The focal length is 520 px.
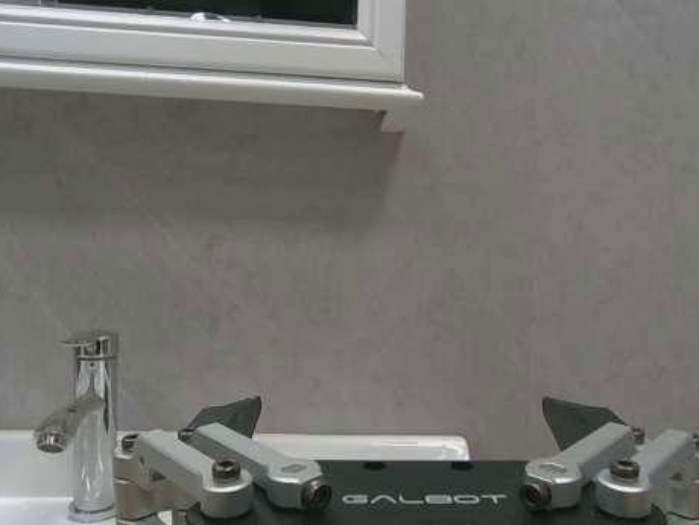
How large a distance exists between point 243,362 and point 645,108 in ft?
1.971

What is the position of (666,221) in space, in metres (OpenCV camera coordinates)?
(0.412, -0.054, 0.651)

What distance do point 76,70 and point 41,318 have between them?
28.2 centimetres

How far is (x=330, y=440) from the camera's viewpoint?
2.009ft

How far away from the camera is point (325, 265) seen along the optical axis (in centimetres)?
63.2

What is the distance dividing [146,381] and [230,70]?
36.1 centimetres

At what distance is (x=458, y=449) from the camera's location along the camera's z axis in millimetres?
608

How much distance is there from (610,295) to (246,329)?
0.456 m

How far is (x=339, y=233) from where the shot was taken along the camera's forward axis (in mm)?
634

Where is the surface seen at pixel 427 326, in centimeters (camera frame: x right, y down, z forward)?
(9.7, 7.8, 63.5)

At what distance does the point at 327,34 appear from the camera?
1.796 ft

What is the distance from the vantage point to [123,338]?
615 millimetres

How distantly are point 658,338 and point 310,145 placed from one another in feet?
1.662

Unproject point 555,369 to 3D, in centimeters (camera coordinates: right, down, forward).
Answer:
(26.0, 13.4, 64.0)

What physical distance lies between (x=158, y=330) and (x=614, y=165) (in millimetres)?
601

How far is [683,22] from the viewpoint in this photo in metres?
0.655

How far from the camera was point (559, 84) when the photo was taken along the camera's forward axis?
0.650m

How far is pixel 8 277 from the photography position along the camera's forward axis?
611 millimetres
